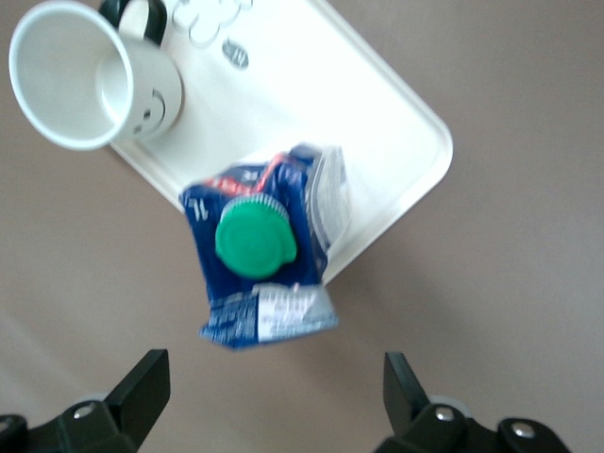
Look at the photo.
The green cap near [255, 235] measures 3.3 cm across.
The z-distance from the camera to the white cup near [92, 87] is 32.7 cm.
